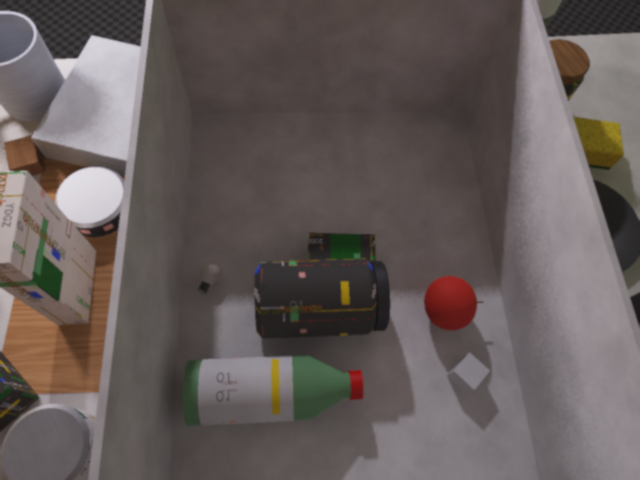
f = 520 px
Prompt: How long is the bottle at (x=263, y=389) physically? [centimeters] Digits only.
Response: 18.1

Prompt: Does the bottle at (x=263, y=389) stretch wider than 4 cm? (yes/no)
Response: yes

Prompt: how long the jar at (x=321, y=298) is? [centimeters] Digits only.
Response: 13.9

Prompt: What does the jar at (x=321, y=298) measure across? [centimeters] Digits only.
Response: 8.0

Prompt: Distance from the can at (x=49, y=445) to the jar at (x=321, y=298)? [centimeters] Digits only.
Response: 27.5

